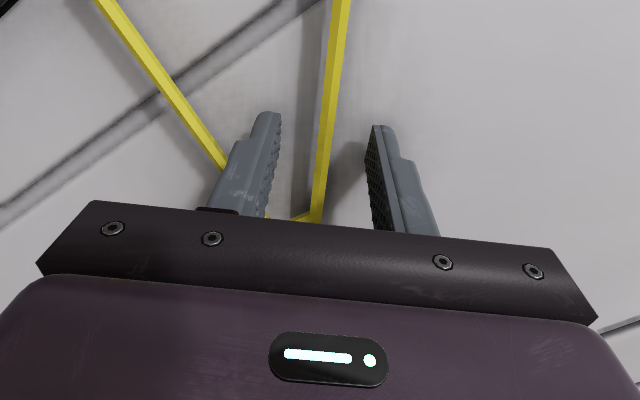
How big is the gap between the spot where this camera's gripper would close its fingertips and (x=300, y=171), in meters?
0.029

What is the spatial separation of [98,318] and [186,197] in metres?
0.145

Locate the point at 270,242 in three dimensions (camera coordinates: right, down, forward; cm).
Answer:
(-1.1, 0.9, 7.3)

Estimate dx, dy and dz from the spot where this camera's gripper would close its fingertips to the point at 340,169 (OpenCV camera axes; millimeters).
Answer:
(9, 14, 21)

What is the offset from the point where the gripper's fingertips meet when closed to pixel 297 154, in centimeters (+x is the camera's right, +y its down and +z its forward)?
(-1.4, 0.6, 1.8)

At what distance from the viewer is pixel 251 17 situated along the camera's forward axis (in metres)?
0.153

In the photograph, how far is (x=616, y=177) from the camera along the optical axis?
0.588 ft

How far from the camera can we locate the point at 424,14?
0.150m

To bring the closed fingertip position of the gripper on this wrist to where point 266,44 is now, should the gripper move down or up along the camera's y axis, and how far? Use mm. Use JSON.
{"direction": "up", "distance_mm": 43}

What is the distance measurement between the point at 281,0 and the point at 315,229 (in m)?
0.126

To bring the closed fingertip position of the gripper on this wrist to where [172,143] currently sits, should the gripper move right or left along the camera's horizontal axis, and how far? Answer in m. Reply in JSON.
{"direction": "left", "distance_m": 0.081}

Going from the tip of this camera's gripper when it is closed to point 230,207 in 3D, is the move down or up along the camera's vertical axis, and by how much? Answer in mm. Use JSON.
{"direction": "down", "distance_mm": 32}

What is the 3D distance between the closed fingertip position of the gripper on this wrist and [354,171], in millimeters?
31

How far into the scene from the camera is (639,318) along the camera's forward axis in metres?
0.227

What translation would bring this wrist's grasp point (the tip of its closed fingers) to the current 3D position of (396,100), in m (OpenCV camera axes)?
(0.036, -0.019, 0.005)

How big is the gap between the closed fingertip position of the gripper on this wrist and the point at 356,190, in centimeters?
4.0

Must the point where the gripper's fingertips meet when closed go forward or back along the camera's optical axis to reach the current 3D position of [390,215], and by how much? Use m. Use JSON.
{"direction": "back", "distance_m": 0.054}

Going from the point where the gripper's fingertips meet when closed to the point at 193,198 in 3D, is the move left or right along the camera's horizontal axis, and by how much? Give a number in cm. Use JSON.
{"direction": "left", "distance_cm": 7.4}

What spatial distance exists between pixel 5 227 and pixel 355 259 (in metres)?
0.240

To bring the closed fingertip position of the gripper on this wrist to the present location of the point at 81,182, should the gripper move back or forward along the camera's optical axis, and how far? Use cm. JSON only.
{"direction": "forward", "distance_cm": 2.9}
